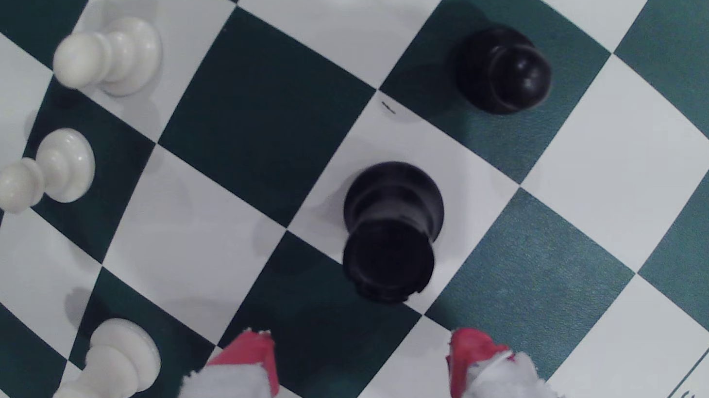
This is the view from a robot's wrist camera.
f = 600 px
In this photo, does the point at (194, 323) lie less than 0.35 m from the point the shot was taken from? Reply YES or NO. YES
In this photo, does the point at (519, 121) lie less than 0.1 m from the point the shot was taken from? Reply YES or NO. NO
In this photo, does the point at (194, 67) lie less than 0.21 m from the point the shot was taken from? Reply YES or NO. YES
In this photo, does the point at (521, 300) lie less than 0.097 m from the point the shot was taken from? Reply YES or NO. NO
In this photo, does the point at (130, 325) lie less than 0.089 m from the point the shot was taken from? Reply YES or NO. NO
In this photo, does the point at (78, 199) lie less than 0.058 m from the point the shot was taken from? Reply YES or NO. NO
